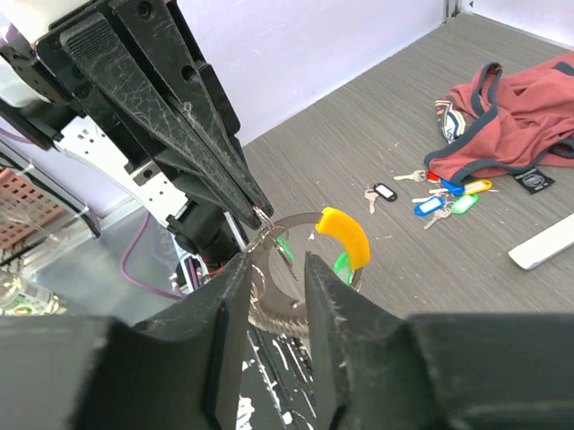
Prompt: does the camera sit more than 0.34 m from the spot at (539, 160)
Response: Yes.

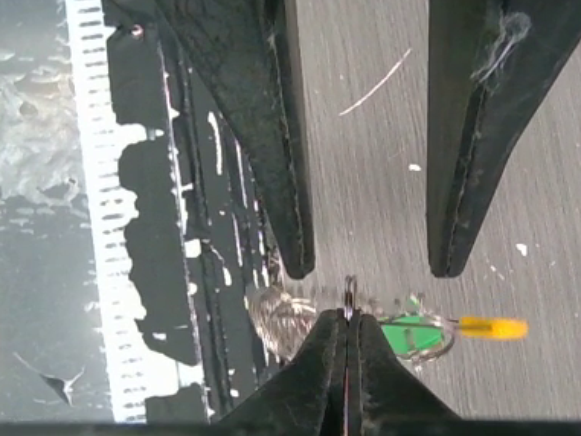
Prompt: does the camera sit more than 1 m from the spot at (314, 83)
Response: No.

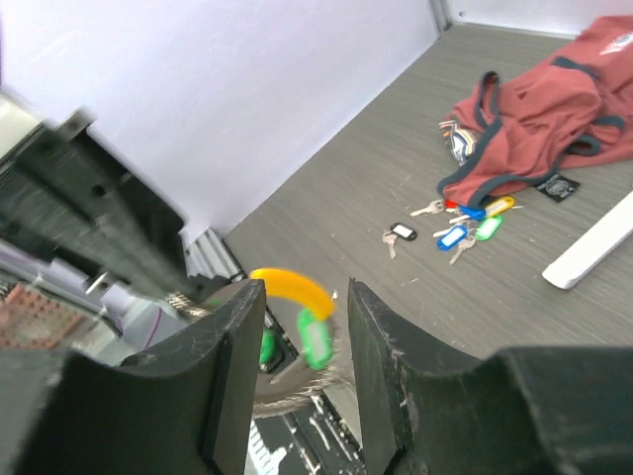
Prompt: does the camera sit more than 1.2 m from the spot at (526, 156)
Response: No.

